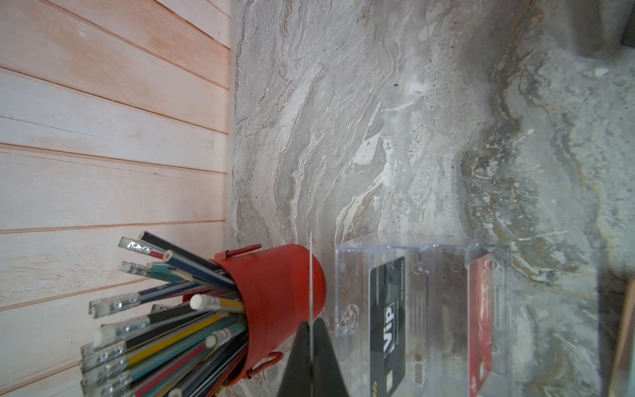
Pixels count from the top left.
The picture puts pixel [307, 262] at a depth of 0.251 meters.
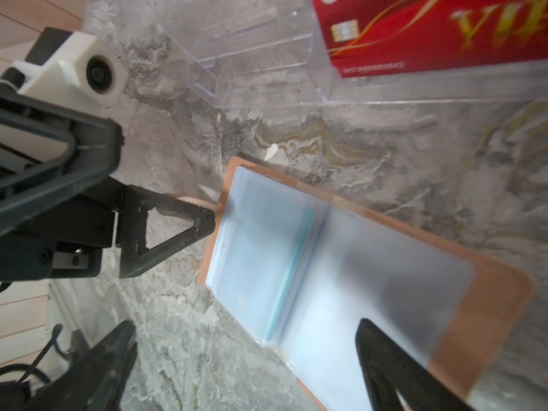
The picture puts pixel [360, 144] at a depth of 0.131 meters.
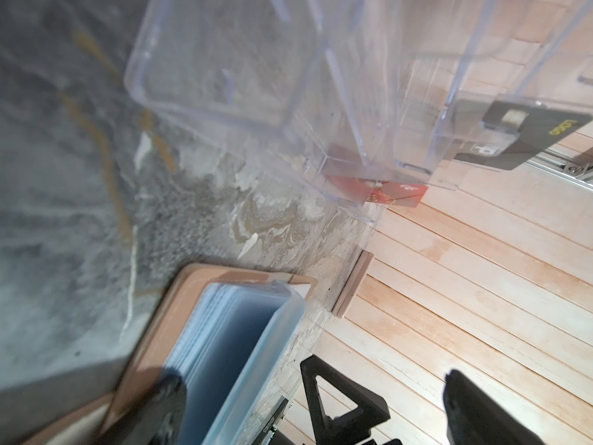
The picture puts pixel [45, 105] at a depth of 0.042 meters.
